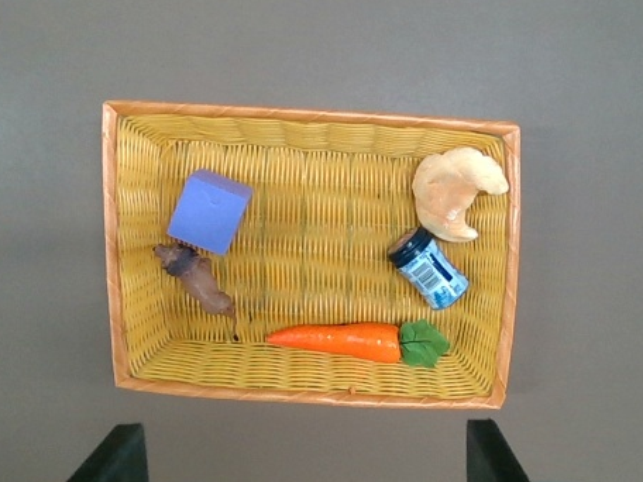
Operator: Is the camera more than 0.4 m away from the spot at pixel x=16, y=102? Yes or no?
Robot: Yes.
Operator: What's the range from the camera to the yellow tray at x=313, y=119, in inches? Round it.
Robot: 20 in.
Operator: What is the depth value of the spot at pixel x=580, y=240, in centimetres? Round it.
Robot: 57 cm.
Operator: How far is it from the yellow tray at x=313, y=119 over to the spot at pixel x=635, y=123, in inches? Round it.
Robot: 13 in.
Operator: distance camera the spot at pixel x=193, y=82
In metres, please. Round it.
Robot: 0.57 m.
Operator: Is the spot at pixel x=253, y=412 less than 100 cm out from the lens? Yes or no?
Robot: Yes.
